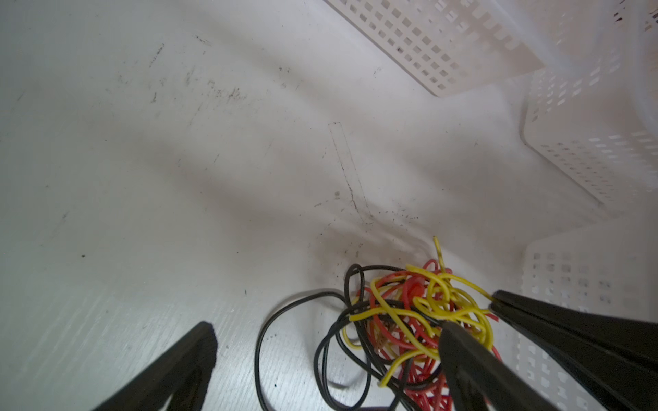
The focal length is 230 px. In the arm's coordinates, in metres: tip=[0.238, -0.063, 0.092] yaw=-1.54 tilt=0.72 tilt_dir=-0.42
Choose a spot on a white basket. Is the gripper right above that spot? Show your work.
White basket: pixel (462, 45)
Where the gripper would land: (286, 296)
Offset right in the image ≈ 0.111 m
Offset up in the image ≈ 0.171 m
Image right, in the arm's axes = (cos(yaw), sin(yaw)) = (cos(-1.54), sin(-1.54)) = (0.031, -1.000)
Image up, in the arm's axes = (-sin(yaw), cos(yaw)) = (1.000, 0.031)
Move = offset right × image right + offset up × image up = 0.111 × (0.031, -1.000) + 0.171 × (1.000, 0.031) = (0.174, -0.106) m
New position = tip + move = (0.238, -0.063) + (0.174, -0.106) = (0.412, -0.169) m
Distance to move = √(0.174² + (-0.106)²) = 0.204 m
Lined up (within 0.02 m)? 0.204 ≥ 0.02, so no
